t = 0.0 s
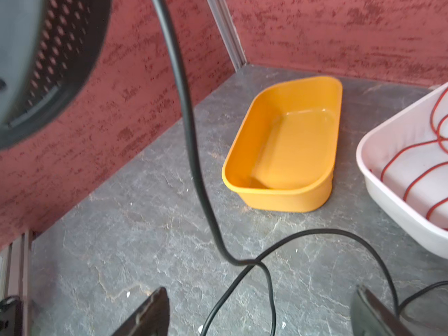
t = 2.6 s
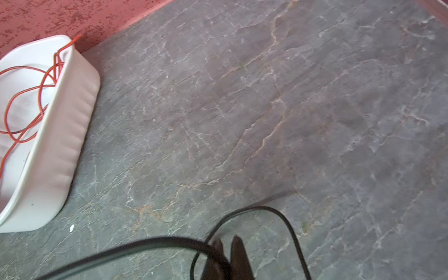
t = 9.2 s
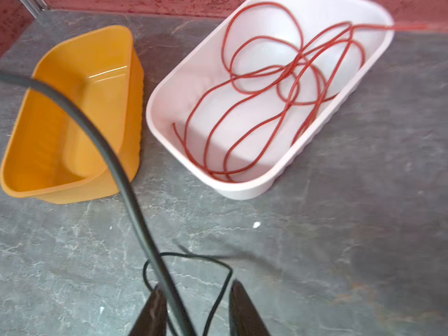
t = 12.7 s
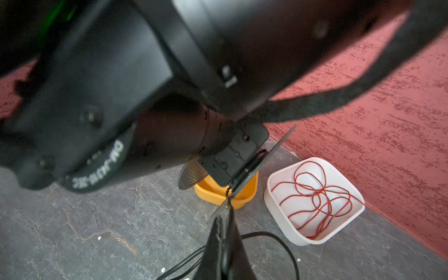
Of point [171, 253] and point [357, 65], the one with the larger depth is point [357, 65].
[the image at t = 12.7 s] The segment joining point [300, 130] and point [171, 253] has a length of 50.2 centimetres.
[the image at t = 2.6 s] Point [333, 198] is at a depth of 19.3 centimetres.
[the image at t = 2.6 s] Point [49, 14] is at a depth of 34.3 centimetres.
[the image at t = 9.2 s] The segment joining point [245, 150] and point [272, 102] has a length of 7.1 centimetres.
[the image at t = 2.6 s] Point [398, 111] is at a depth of 20.0 centimetres.
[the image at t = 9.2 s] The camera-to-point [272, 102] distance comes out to 29.9 centimetres.
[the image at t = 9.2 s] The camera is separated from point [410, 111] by 27.4 centimetres.
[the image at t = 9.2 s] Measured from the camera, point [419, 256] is 21.9 centimetres away.
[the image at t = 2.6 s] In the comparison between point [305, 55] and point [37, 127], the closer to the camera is point [305, 55].
